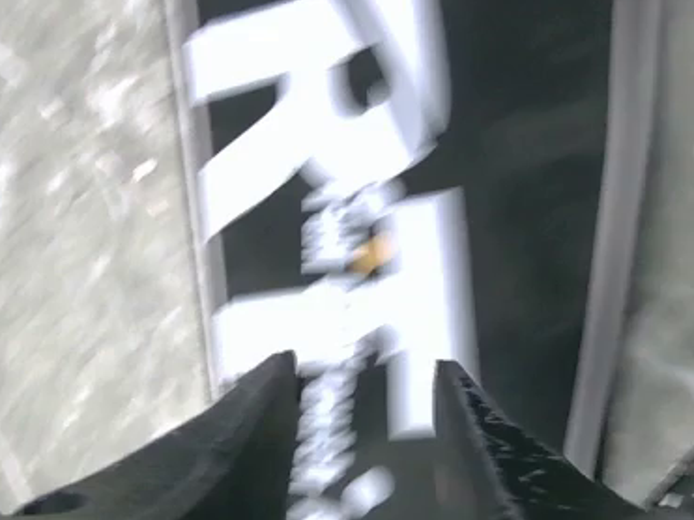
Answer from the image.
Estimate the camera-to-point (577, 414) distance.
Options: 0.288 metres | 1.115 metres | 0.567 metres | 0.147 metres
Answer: 0.288 metres
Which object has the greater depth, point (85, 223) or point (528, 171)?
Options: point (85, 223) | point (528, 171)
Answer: point (85, 223)
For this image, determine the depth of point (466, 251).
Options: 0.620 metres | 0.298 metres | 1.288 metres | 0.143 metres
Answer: 0.298 metres
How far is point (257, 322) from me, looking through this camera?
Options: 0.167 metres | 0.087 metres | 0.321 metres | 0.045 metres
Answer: 0.321 metres
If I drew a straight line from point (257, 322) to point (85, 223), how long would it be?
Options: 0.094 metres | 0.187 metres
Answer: 0.094 metres
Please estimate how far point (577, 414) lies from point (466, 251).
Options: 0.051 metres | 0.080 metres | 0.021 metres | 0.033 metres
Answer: 0.080 metres
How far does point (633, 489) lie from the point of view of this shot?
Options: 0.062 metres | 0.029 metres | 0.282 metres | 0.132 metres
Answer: 0.282 metres
